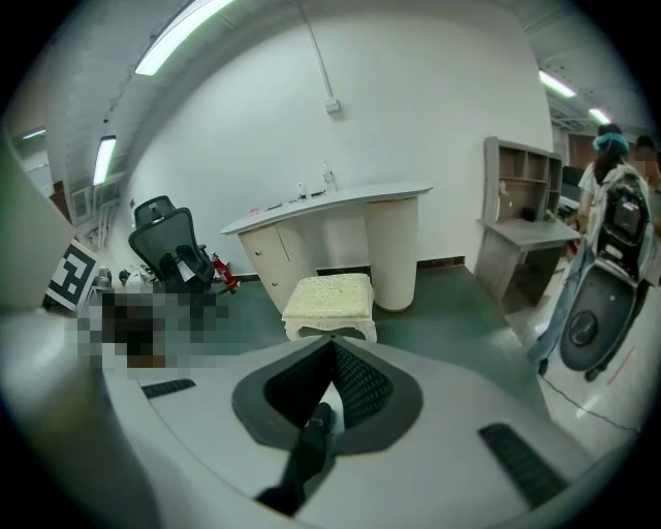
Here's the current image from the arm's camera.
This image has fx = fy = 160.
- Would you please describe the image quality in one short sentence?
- The view is a wide fisheye image with curved distortion, dark corners and a pixelated patch at the lower left.
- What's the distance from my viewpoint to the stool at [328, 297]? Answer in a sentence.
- The picture puts the stool at [328, 297] at a depth of 60.0cm.
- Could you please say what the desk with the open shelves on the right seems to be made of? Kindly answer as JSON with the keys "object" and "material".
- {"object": "desk with open shelves", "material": "wood or wood-effect board"}
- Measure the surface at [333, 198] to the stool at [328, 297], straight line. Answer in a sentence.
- The distance of the surface at [333, 198] from the stool at [328, 297] is about 43.4cm.
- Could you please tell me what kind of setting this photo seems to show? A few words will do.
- An indoor office-like room
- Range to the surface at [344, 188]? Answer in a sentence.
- The camera is separated from the surface at [344, 188] by 101.3cm.
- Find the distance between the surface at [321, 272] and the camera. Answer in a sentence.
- The estimated depth of the surface at [321, 272] from the camera is 143.3cm.
